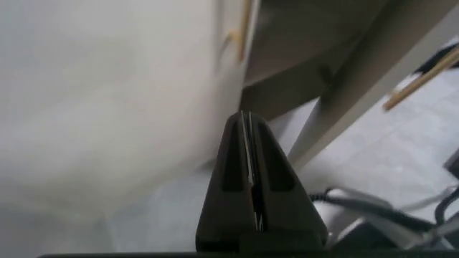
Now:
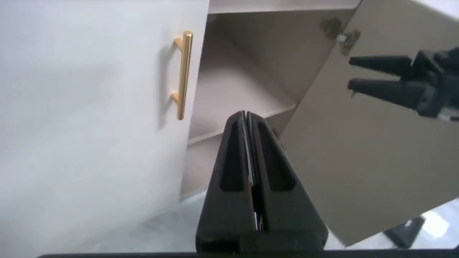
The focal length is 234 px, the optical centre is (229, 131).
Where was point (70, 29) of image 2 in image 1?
out of view
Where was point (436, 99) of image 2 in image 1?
out of view
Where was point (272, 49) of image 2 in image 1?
out of view
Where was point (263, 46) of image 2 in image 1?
out of view
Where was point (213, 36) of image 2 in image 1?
out of view
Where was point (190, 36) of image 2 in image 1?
out of view
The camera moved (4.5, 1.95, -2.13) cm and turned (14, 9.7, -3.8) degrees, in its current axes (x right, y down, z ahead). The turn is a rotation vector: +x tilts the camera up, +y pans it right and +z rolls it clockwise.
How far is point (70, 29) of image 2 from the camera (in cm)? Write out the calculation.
Match in image 1: out of view, so can't triangulate
Depth ~ 21.9 cm
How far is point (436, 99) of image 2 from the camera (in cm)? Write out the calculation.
Match in image 1: out of view, so can't triangulate
Depth ~ 24.6 cm
